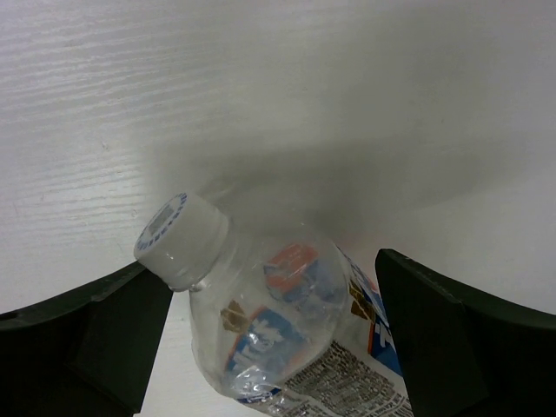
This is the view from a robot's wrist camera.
the bottle @ (274, 297) observed depth (metres):
0.115
